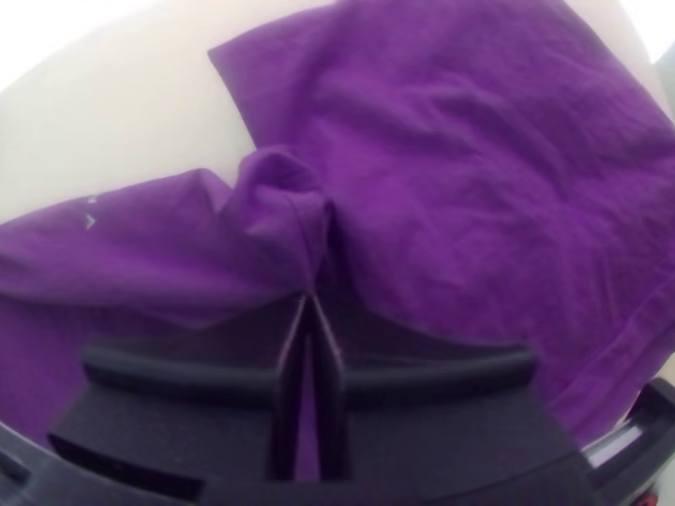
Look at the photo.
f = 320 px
Estimate how far from the lens pixel (215,25) is. Tell me briefly.
That's 8.2 inches.
Guess how far pixel (206,159) is from the lens. Tell me briefly.
Pixel (206,159) sits about 7.8 inches away.
Can you estimate how far pixel (440,223) is from pixel (486,70)? Tell me briefly.
Roughly 3.3 inches in a straight line.
What depth would a depth sensor at the camera report for pixel (97,126)? Tell me briefly.
Maybe 8.8 inches.
In this picture, how far from the camera is pixel (190,391)? Tell me briefly.
1.5 inches or so.
